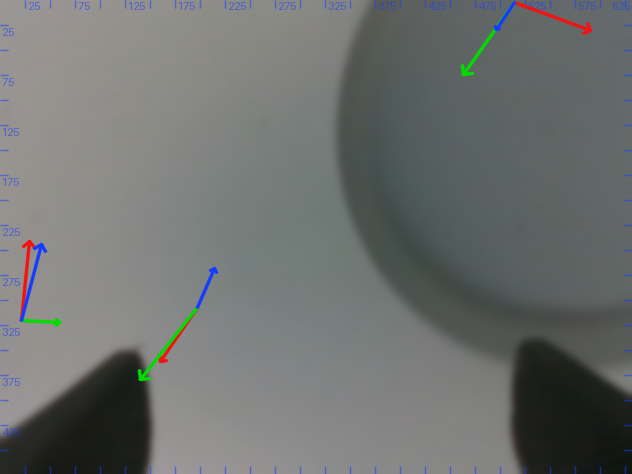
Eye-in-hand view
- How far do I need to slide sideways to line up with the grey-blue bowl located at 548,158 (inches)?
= right: 3.7
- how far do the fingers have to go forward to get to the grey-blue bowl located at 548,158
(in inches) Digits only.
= 5.5
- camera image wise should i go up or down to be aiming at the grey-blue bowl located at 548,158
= up
